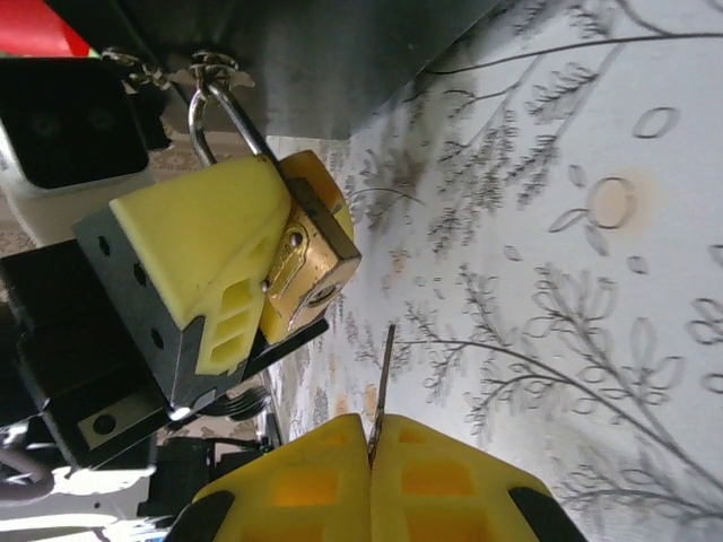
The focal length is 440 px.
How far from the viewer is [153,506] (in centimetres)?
41.4

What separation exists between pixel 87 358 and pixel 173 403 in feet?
0.113

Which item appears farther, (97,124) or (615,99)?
(97,124)

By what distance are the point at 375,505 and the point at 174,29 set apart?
10.6cm

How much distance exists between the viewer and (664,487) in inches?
2.55

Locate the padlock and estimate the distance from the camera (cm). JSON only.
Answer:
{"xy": [319, 239], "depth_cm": 9.9}

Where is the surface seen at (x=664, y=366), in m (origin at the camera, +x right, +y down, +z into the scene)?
(0.045, 0.014, 0.065)

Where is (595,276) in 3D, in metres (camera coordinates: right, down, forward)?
(0.041, 0.001, 0.077)

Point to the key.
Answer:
(384, 374)

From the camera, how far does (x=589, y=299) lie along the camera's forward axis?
7.9 centimetres

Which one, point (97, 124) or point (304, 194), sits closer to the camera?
point (304, 194)

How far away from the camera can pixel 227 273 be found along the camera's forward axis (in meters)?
0.097

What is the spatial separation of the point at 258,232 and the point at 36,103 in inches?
4.25

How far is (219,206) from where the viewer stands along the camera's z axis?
3.81 inches

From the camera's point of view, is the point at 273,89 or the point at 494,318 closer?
the point at 494,318

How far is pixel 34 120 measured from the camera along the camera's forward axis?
0.144 metres

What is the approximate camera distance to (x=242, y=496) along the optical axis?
6.3 centimetres

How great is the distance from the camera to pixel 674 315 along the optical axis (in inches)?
2.49
